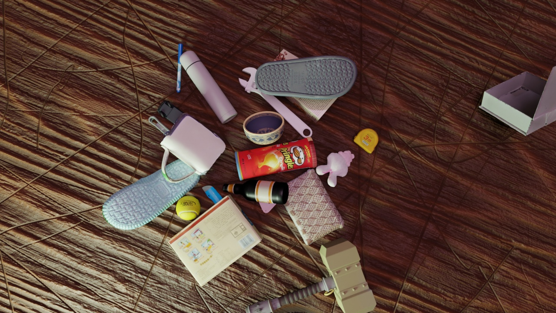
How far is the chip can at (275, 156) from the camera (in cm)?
109.8
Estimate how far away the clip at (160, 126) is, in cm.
111.8
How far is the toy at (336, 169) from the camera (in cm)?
112.5
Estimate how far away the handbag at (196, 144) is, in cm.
106.9
